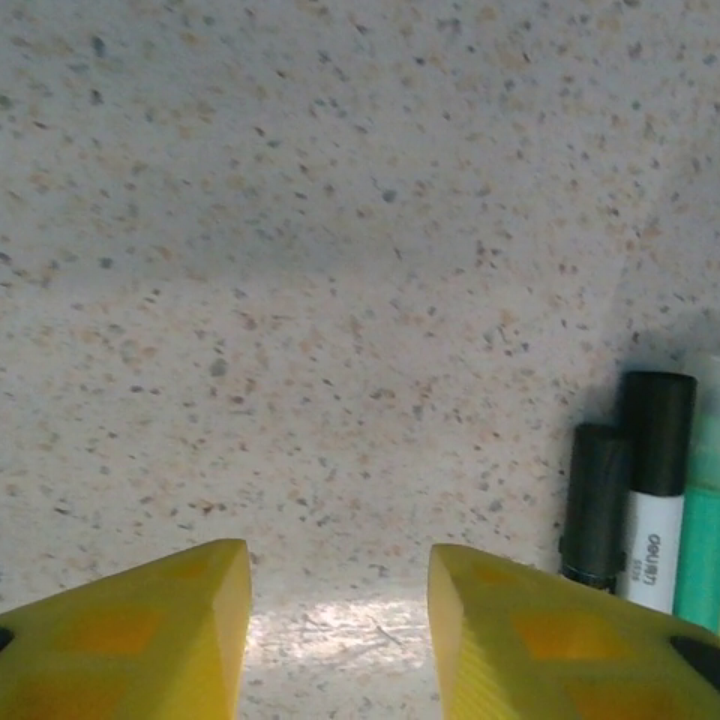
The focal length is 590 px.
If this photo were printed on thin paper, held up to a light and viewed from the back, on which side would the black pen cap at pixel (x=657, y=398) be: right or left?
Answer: left
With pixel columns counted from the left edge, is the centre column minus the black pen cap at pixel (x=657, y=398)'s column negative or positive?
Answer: negative
